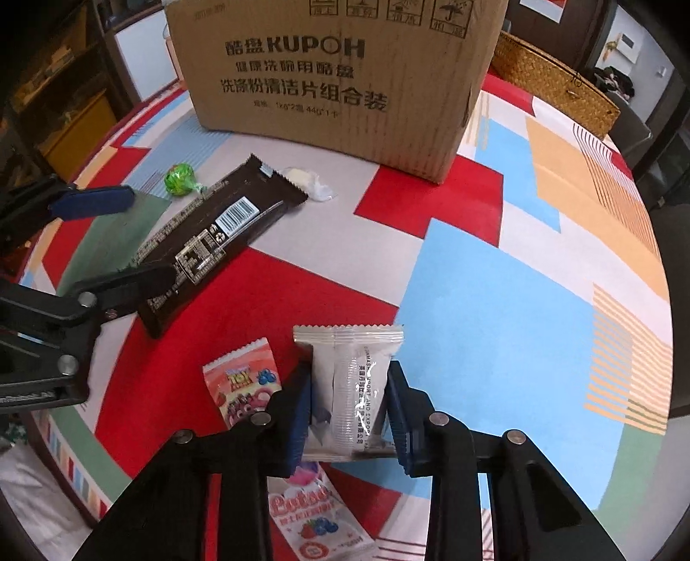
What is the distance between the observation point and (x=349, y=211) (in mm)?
161

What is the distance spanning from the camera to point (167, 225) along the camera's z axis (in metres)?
0.137

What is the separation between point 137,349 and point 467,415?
198mm

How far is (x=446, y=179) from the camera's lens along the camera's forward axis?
175 millimetres

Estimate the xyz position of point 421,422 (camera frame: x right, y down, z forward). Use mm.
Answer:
(23, 39, 74)

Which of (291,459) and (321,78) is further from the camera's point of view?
(321,78)

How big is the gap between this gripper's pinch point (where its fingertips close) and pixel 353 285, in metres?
0.045

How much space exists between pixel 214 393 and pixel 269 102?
0.634 ft

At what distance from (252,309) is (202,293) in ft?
0.118

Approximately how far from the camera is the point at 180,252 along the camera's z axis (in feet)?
0.433

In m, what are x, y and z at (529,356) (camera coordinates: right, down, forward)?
(0.108, 0.035, 0.129)

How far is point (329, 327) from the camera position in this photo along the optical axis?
4.54 inches

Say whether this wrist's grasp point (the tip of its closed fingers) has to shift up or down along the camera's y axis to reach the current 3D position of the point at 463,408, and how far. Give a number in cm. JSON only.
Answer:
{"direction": "down", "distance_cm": 2.1}

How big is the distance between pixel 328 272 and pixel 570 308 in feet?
0.557

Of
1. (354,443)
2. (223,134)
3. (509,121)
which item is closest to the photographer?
(354,443)

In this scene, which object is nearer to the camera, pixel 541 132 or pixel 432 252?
pixel 432 252

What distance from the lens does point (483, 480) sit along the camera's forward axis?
0.105m

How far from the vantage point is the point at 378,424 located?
0.311 ft

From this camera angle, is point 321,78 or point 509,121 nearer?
point 321,78

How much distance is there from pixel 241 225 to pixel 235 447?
0.117 meters

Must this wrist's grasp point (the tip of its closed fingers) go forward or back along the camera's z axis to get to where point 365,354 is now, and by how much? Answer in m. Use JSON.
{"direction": "back", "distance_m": 0.024}

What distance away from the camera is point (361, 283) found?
144mm

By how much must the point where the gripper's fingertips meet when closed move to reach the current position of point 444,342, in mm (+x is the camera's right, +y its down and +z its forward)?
(49, -13, 4)

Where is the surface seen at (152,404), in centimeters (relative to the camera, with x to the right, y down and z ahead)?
(-11.6, 6.3, 11.6)

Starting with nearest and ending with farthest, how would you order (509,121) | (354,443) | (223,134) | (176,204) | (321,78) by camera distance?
1. (354,443)
2. (321,78)
3. (176,204)
4. (223,134)
5. (509,121)

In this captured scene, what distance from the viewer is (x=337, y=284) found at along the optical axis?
0.144 meters

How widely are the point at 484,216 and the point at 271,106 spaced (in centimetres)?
17.4
